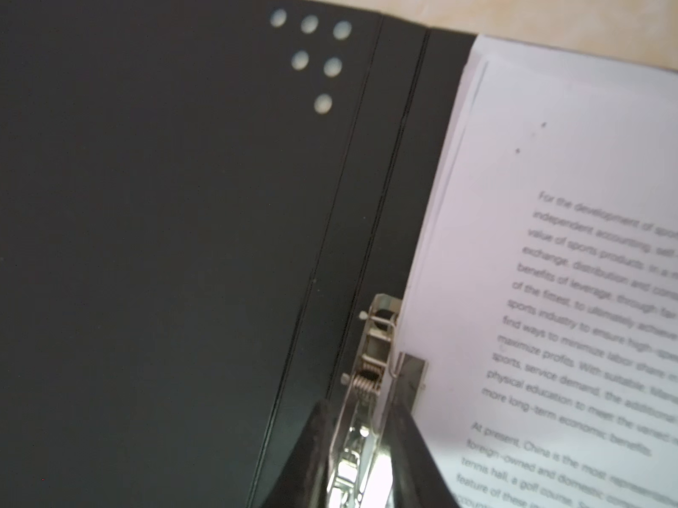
camera depth of the metal spine clip near (374, 347) ... 4.3 in
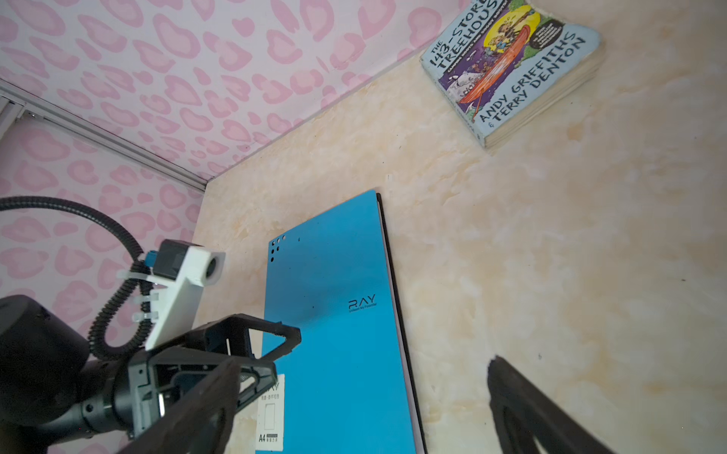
camera depth of the book near (510, 70) ... 11.8 in
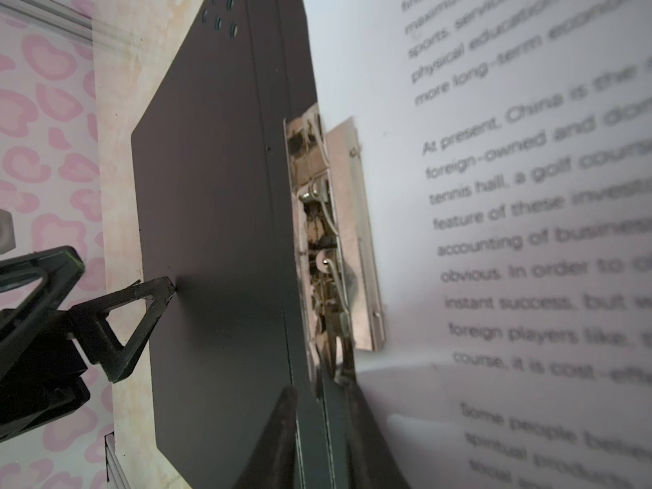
camera depth of the metal spine clip near (325, 237) ... 3.9 in
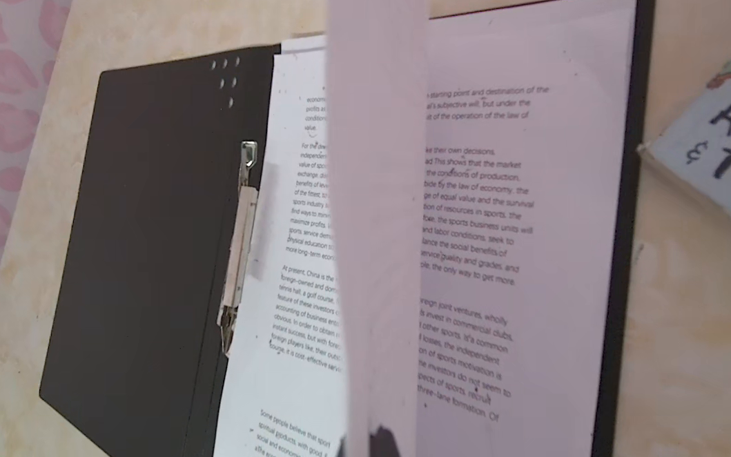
camera depth of the spot at (74, 398) ... 16.7 in
